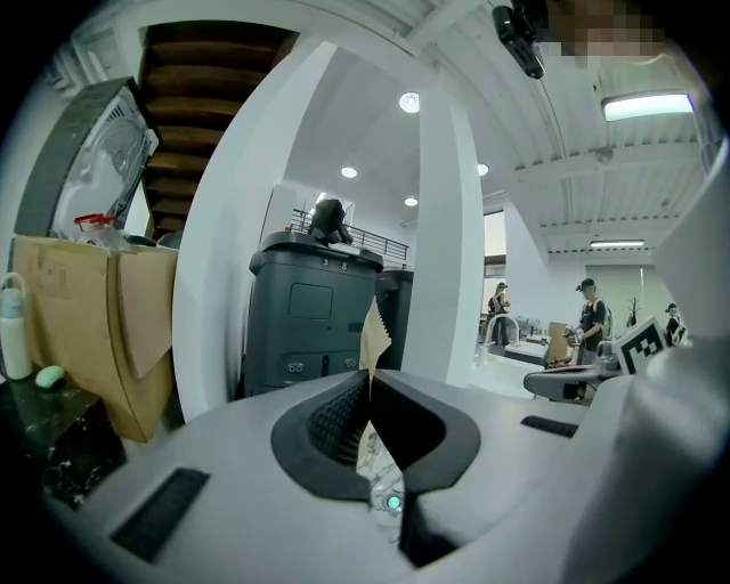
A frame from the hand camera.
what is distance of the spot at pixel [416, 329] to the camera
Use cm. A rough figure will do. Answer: The depth is 72 centimetres.
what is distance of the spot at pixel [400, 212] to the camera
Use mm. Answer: Around 7333 millimetres.
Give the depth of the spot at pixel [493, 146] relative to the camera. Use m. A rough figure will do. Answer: About 1.21 metres.
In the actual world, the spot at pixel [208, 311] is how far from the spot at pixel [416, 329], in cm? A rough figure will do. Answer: My estimate is 78 centimetres.
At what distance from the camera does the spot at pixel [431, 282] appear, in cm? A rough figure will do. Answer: About 69 centimetres.
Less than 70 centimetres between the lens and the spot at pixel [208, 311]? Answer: yes
